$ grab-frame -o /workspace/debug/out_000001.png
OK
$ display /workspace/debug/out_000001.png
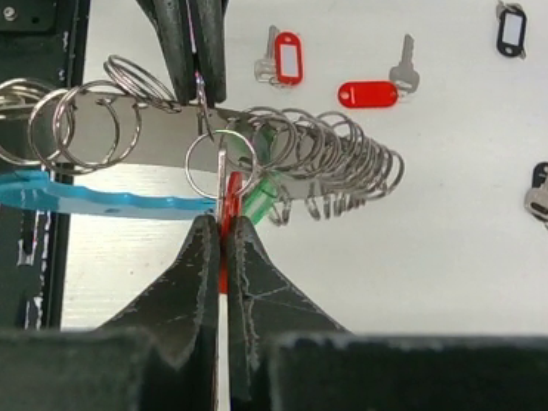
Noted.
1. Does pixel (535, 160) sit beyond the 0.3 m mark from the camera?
yes
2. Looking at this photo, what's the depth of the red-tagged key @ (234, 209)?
~0.149 m
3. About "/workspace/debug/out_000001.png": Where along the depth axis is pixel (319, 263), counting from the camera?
~0.429 m
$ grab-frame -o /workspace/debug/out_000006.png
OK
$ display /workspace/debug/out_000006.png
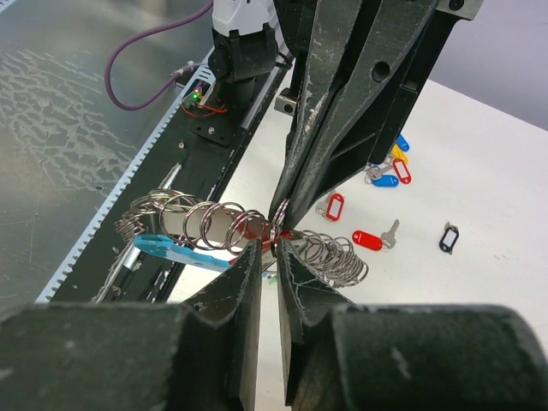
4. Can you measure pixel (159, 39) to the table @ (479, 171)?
~0.632 m
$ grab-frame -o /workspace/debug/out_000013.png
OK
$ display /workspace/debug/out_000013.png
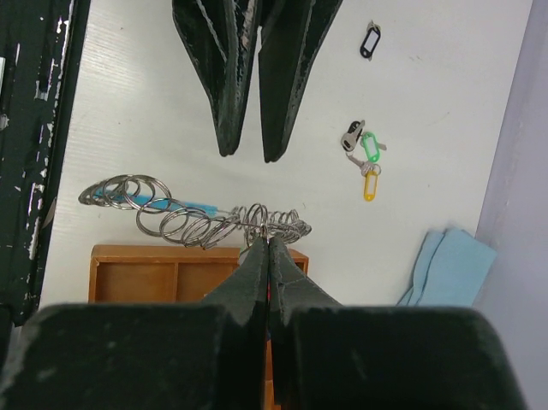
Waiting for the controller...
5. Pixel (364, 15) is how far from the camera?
~0.487 m
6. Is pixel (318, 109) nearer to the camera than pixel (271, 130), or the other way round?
pixel (271, 130)
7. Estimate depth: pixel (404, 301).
~0.582 m
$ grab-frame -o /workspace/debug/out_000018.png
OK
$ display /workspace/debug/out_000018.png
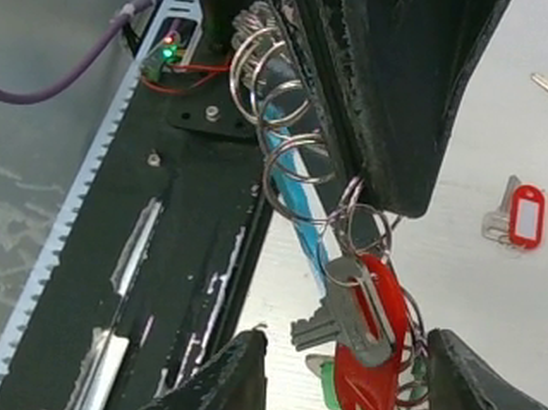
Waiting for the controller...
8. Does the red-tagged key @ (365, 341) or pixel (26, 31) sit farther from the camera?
pixel (26, 31)
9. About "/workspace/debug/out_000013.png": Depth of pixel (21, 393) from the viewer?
~0.030 m
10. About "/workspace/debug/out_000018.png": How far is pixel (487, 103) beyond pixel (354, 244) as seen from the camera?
~0.347 m
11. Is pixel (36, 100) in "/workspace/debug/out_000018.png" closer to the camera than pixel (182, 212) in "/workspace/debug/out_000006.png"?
no
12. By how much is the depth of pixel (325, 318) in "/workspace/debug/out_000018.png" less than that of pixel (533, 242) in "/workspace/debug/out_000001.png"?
0.299 m
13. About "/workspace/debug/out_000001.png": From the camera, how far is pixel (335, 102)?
~0.463 m
